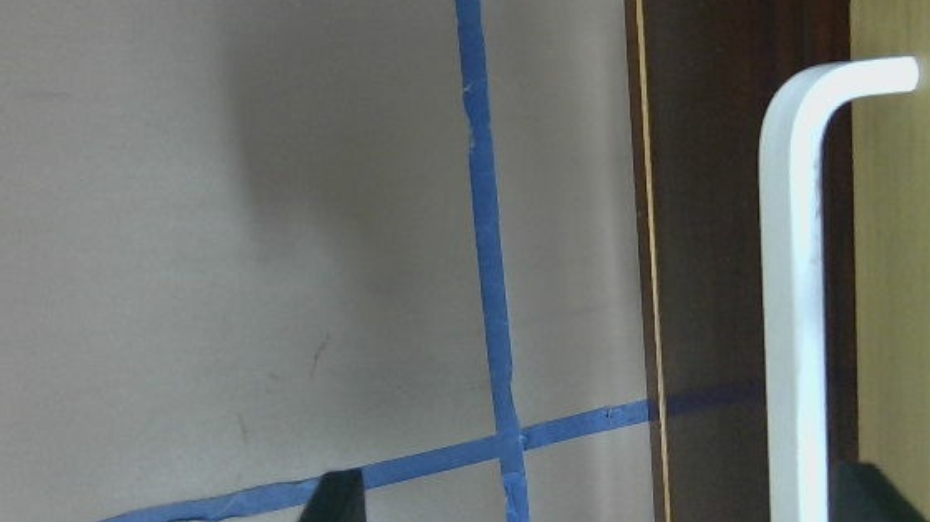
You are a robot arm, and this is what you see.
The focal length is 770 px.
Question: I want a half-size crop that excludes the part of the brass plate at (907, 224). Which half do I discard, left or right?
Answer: right

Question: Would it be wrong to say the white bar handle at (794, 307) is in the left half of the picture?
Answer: yes

